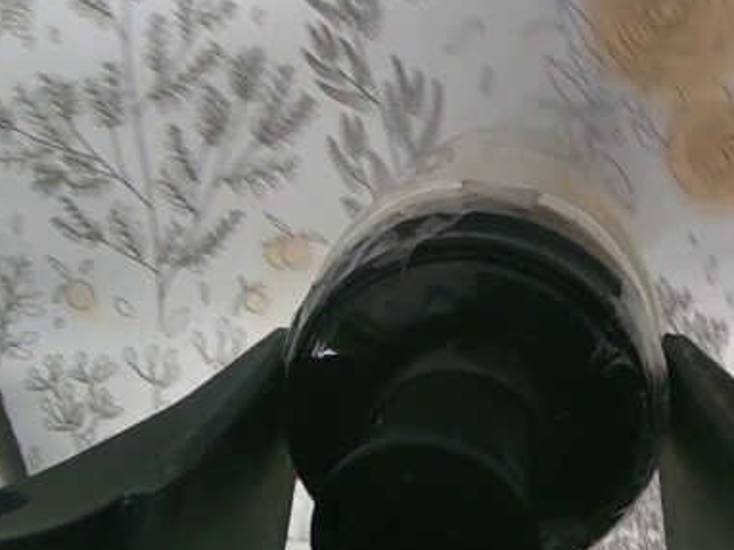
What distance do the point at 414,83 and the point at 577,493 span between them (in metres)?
0.151

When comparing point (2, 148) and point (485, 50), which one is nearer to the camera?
point (485, 50)

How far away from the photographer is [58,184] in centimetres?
26.1

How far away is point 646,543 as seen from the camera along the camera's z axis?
254 mm

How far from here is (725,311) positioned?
0.232 m

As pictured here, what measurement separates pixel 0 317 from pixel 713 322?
21.9 cm

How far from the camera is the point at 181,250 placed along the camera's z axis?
0.849 ft

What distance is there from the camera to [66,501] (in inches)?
3.19

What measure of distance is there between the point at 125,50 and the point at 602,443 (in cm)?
19.3

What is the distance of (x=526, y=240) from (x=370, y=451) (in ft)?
0.130

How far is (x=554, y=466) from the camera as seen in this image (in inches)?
4.18

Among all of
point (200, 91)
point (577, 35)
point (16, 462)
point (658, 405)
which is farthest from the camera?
point (16, 462)

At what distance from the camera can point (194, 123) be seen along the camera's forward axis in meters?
0.249

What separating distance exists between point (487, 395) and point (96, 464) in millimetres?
43

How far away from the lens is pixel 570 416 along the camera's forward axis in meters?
0.106

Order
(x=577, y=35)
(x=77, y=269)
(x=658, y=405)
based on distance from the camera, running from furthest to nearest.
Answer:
(x=77, y=269)
(x=577, y=35)
(x=658, y=405)

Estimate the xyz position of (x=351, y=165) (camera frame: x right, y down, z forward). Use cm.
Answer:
(-0.4, -3.2, 24.3)

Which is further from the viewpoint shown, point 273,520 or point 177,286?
point 177,286

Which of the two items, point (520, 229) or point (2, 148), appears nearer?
point (520, 229)

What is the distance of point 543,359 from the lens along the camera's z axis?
0.346 ft

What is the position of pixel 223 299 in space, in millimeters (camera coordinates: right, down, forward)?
(-42, 7, 260)

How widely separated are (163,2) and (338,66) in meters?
0.052

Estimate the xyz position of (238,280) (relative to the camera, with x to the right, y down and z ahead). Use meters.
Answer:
(-0.037, 0.002, 0.258)
